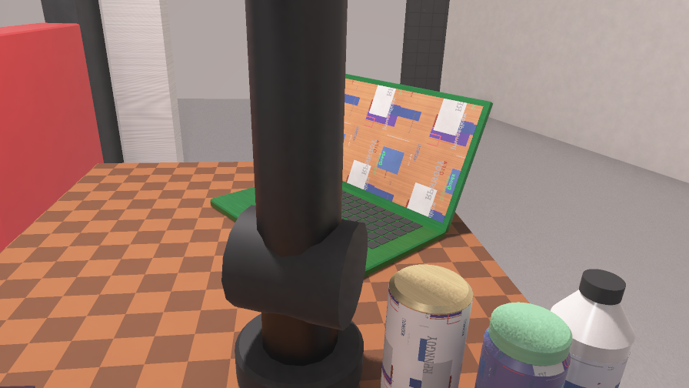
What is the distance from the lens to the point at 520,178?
2716mm

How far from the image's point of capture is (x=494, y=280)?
599mm

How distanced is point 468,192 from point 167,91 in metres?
1.570

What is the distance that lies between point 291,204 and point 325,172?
0.035 metres

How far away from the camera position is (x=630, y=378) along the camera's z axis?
1.273 meters

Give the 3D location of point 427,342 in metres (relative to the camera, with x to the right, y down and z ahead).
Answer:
(0.062, 0.112, 0.350)

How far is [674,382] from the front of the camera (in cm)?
126.3

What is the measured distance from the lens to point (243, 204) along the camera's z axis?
0.763 meters

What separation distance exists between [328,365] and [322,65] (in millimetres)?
252

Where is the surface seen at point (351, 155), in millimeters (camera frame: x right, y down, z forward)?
(12, -69, 845)

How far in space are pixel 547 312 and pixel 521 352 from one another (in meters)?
0.049

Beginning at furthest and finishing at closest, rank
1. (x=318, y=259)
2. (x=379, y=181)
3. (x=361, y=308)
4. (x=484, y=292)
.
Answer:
(x=379, y=181)
(x=484, y=292)
(x=361, y=308)
(x=318, y=259)

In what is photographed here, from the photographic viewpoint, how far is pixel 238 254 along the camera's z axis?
1.209 ft

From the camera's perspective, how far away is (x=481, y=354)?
0.351 meters

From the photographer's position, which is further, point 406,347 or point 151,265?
point 151,265

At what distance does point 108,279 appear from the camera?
1.883 ft

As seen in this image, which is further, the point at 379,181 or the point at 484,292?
the point at 379,181

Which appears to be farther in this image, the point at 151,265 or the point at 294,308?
the point at 151,265

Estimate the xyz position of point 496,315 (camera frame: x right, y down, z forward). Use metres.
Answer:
(0.112, 0.089, 0.342)

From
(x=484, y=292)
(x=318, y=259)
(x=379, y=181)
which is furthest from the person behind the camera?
(x=379, y=181)

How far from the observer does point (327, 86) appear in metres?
0.317

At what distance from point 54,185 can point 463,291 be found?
1298 millimetres

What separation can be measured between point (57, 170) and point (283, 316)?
1211 mm
